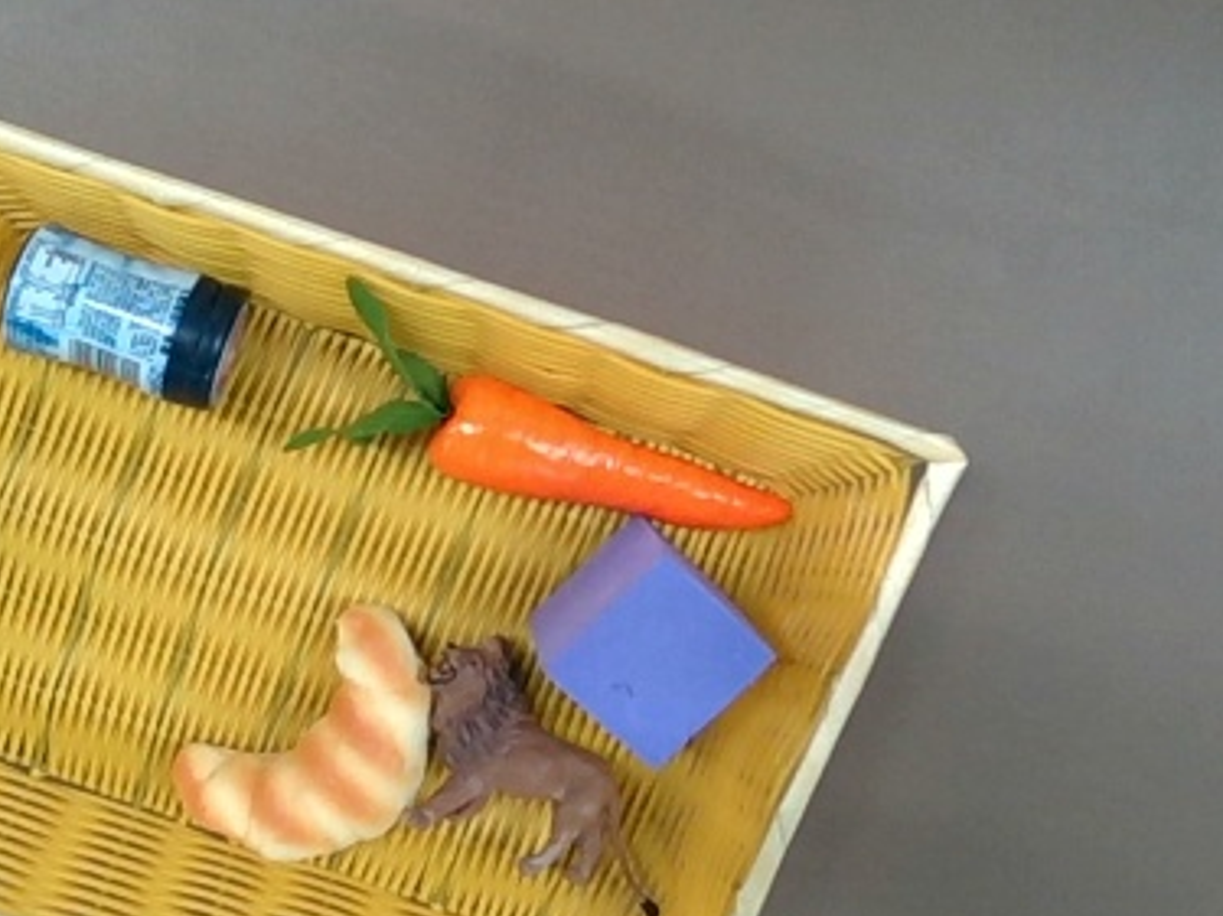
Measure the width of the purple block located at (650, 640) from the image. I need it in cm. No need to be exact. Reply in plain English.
The purple block located at (650, 640) measures 8 centimeters across.
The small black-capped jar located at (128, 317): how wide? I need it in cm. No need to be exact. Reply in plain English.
Measured across, the small black-capped jar located at (128, 317) comes to 4 centimeters.
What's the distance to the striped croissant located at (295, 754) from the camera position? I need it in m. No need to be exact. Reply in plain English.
The distance between the lens and the striped croissant located at (295, 754) is 0.50 meters.
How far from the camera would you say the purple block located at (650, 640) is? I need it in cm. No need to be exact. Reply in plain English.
The depth of the purple block located at (650, 640) is 45 centimeters.
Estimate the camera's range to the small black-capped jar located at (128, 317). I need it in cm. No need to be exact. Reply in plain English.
From the lens, the small black-capped jar located at (128, 317) is about 45 centimeters away.
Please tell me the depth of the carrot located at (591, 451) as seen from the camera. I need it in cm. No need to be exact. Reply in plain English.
The distance between the lens and the carrot located at (591, 451) is 47 centimeters.
